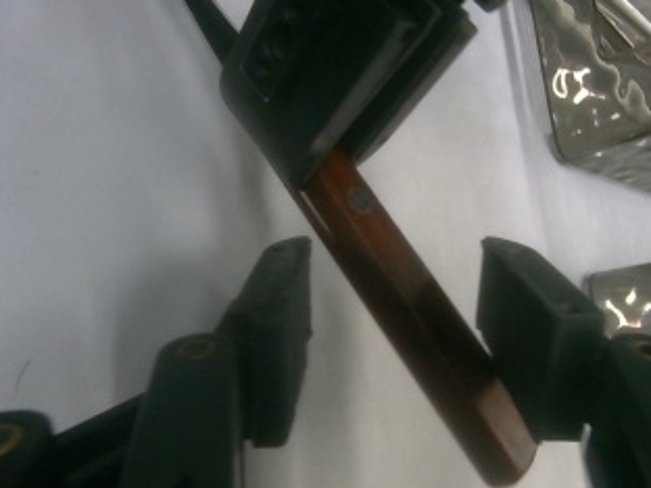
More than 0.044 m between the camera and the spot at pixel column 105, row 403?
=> Yep
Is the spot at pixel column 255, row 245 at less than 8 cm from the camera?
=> Nope
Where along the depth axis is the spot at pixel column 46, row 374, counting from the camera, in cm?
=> 8.6 cm, roughly.
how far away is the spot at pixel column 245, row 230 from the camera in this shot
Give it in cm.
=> Depth: 11.4 cm.
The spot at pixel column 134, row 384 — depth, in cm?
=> It's about 9.3 cm away.
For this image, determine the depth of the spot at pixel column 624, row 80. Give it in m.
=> Depth: 0.183 m.
